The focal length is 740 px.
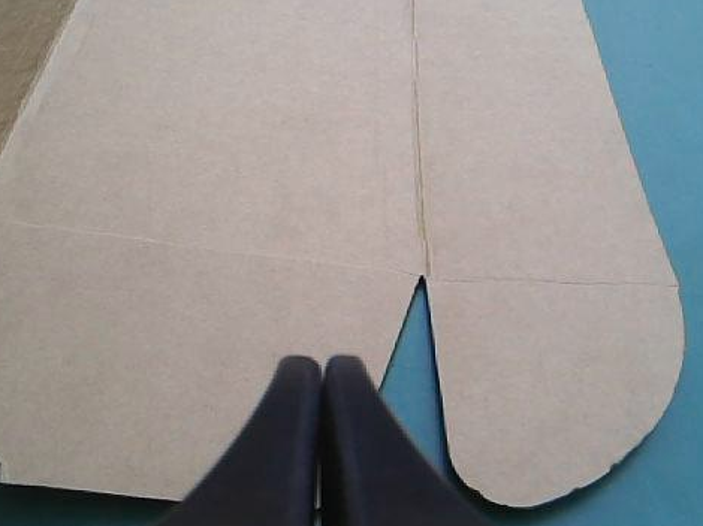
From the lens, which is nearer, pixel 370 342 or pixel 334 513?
pixel 334 513

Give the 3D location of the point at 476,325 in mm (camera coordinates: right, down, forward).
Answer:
(45, 22, 273)

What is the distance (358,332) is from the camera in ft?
0.885

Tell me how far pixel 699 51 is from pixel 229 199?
0.908ft

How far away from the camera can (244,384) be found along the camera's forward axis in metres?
0.264

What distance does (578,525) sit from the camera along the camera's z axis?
9.69 inches

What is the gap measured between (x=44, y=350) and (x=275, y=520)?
0.719ft

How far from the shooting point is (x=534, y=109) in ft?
1.183

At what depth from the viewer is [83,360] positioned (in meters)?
0.266

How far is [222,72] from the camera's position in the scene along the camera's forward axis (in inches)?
13.80

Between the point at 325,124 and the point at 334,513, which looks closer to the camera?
the point at 334,513

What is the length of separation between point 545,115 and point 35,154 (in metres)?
0.237

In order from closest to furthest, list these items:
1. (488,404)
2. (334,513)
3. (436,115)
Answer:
(334,513) < (488,404) < (436,115)

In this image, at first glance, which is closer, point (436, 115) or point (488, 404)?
point (488, 404)

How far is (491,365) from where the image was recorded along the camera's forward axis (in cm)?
26.3

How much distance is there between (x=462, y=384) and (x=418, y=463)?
0.174 metres

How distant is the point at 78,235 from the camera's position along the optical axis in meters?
0.300

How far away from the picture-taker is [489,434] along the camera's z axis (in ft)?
0.827

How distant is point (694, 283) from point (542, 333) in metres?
0.077

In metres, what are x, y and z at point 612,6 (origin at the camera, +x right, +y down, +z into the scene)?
(0.152, -0.150, 0.435)

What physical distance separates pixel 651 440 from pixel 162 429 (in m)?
0.167

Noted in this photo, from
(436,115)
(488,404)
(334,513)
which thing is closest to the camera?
(334,513)

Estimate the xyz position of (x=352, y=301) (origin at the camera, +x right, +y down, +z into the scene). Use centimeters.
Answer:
(0.0, 1.4, 27.5)
